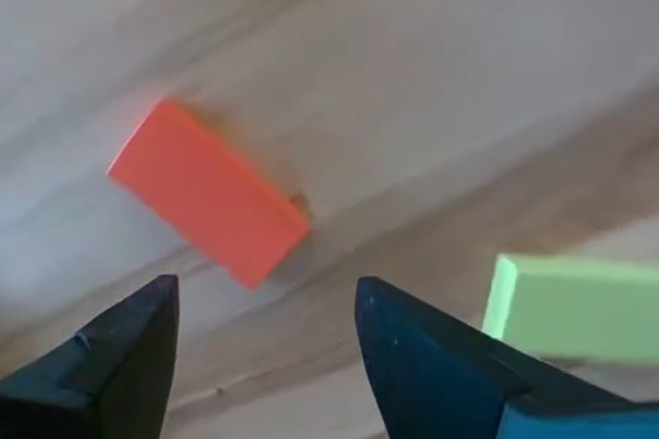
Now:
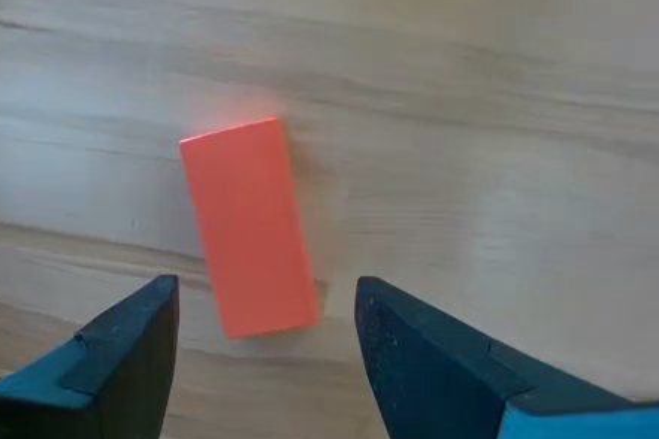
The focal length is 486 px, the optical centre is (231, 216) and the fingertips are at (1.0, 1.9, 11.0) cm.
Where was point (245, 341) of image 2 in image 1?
[267, 283]
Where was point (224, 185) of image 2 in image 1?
[162, 179]
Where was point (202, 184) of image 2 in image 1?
[147, 189]
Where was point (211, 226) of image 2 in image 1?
[176, 216]
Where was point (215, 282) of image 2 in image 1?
[212, 256]
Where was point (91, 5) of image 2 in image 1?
out of view
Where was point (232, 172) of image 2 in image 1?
[160, 165]
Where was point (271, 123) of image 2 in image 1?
[162, 105]
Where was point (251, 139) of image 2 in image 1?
[157, 128]
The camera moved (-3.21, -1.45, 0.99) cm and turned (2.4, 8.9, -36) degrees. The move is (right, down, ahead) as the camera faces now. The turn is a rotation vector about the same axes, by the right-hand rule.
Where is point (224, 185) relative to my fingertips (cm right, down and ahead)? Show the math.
Match in image 1: (162, 179)
Lens distortion: small
Without the rotation = (162, 179) rotated by (-2.4, -8.9, 36) degrees = (118, 140)
Disparity in x = 118 − 224 = -106 px
Pixels from centre = 118 − 231 = -113 px
Depth = (focal length × move right − pixels from centre × move ahead) / disparity = (486 × (-3.21) − (-113) × 0.99) / (-106) = (-1560.06 − (-111.87)) / (-106) = -1448.19 / (-106) = 13.7 cm
Right of the camera = (x − centre x) × depth / focal length = (224 − 231) × 13.7 / 486 = -0.2 cm
Down from the camera = (y − centre y) × depth / focal length = (185 − 216) × 13.7 / 486 = -0.9 cm
Offset = (right, down, depth) − fingertips = (-0.2, -0.9, 13.7) − (1.0, 1.9, 11.0) = (-1.2, -2.8, 2.7) cm
If I closed now, would that point be between the fingertips? no
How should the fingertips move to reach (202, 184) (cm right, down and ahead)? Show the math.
Match in image 1: (147, 189)
Lens distortion: small
Without the rotation = (147, 189) rotated by (-2.4, -8.9, 36) degrees = (99, 138)
Disparity in x = 99 − 202 = -103 px
Pixels from centre = 99 − 231 = -132 px
Depth = (focal length × move right − pixels from centre × move ahead) / disparity = (486 × (-3.21) − (-132) × 0.99) / (-103) = (-1560.06 − (-130.68)) / (-103) = -1429.38 / (-103) = 13.9 cm
Right of the camera = (x − centre x) × depth / focal length = (202 − 231) × 13.9 / 486 = -0.8 cm
Down from the camera = (y − centre y) × depth / focal length = (184 − 216) × 13.9 / 486 = -0.9 cm
Offset = (right, down, depth) − fingertips = (-0.8, -0.9, 13.9) − (1.0, 1.9, 11.0) = (-1.8, -2.8, 2.9) cm
If I closed now, would that point be between the fingertips? no
